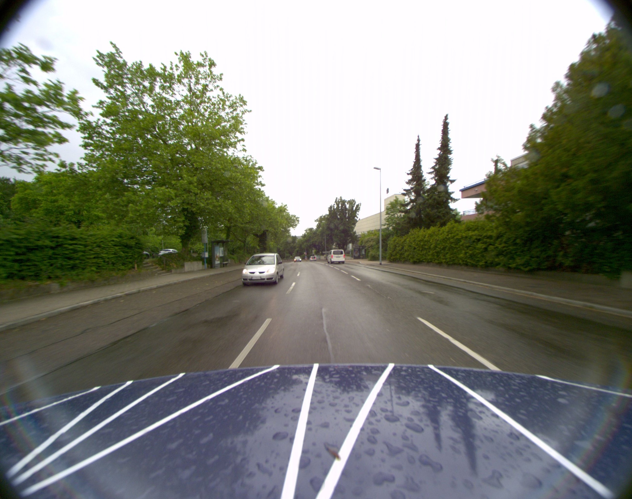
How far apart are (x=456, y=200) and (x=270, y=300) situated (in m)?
22.2

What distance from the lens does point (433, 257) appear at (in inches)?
701

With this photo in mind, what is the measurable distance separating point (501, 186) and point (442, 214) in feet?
46.9

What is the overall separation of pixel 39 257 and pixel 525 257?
19456 mm

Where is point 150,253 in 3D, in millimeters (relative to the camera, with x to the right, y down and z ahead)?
(-11049, 264, 14936)

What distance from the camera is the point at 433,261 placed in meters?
18.0

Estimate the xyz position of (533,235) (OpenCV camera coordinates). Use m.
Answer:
(9.81, -0.65, 10.06)

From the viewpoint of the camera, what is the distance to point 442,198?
21470 mm

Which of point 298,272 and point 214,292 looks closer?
point 214,292

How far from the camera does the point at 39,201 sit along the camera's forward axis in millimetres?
23624

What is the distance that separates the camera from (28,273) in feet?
24.6

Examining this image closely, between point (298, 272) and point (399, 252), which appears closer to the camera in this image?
point (298, 272)

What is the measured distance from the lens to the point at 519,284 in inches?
362

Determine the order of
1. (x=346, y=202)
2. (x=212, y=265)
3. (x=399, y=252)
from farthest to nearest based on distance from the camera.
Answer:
(x=346, y=202) > (x=399, y=252) > (x=212, y=265)

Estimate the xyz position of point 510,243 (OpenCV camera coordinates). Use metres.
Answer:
(9.72, -0.31, 11.16)

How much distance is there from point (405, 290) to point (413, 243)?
1319 centimetres

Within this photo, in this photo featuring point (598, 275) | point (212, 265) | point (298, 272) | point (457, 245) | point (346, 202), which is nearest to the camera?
point (598, 275)

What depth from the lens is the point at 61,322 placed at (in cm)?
558

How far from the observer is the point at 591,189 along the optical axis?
5673mm

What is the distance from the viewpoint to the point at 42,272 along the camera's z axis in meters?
7.74

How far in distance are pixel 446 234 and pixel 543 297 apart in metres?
9.78

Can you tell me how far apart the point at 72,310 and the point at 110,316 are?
1346mm

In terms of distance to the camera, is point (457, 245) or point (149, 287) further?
point (457, 245)
